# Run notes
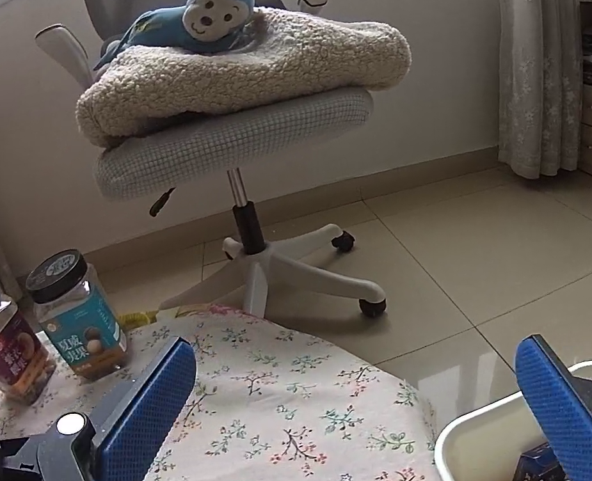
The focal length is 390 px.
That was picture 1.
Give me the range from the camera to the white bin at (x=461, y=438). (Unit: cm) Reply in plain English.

From the viewpoint of this photo, the white bin at (x=461, y=438) is 32.3 centimeters away.

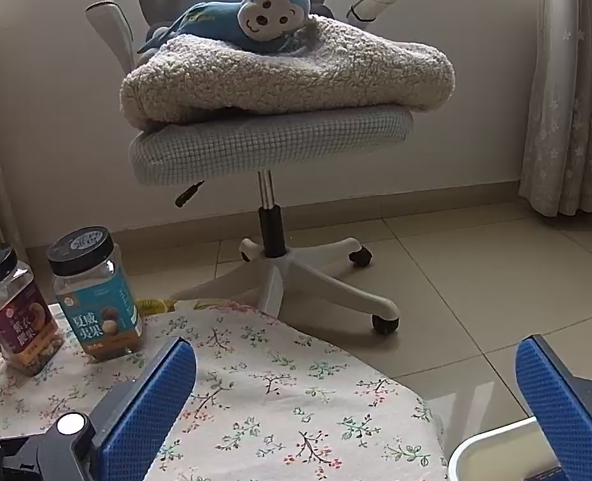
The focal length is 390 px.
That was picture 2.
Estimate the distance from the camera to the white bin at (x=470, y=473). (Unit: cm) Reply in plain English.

The range from the camera to the white bin at (x=470, y=473) is 32.4 centimeters.

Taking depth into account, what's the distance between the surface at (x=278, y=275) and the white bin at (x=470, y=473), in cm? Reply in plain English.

The surface at (x=278, y=275) and the white bin at (x=470, y=473) sit about 63.3 centimeters from each other.

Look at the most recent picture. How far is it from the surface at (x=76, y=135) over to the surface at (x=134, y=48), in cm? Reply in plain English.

In the real scene, the surface at (x=76, y=135) and the surface at (x=134, y=48) are separated by 59.0 centimeters, point to point.

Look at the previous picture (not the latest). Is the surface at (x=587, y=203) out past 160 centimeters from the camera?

No.

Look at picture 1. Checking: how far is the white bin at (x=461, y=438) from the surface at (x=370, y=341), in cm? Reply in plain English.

The real-world distance between the white bin at (x=461, y=438) and the surface at (x=370, y=341) is approximately 49.3 centimeters.

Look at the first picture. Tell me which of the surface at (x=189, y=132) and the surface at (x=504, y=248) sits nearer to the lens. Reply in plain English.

Checking the surface at (x=189, y=132) against the surface at (x=504, y=248), the one with less depth is the surface at (x=189, y=132).

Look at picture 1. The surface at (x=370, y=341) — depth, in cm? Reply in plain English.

The surface at (x=370, y=341) appears at a camera distance of 81.6 centimeters.

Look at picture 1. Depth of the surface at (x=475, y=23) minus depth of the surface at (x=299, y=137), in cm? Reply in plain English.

The surface at (x=475, y=23) is more remote from the camera than the surface at (x=299, y=137) by 63.5 centimeters.

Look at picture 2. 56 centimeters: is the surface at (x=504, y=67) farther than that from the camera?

Yes.

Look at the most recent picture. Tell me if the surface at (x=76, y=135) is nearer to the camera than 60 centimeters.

No.

